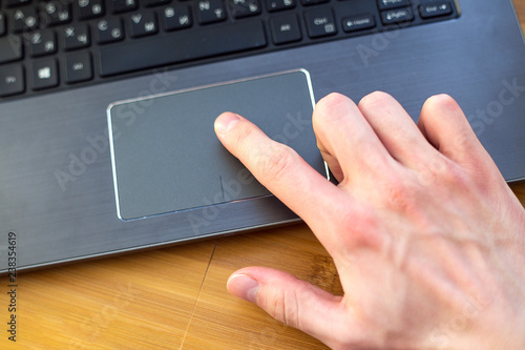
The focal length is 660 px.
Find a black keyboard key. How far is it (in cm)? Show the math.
Position in the image: (187, 46)
Edge pixels: (101, 63), (263, 32)
Apparent size = √((263 - 101)² + (63 - 32)²) = 165 px
True size ≈ 9.1 cm
Distance from the camera = focal length · true size / apparent size = 660 · 9.1 / 165 = 36.4 cm
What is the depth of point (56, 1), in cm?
37.0
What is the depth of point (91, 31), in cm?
36.7
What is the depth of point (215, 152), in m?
0.351
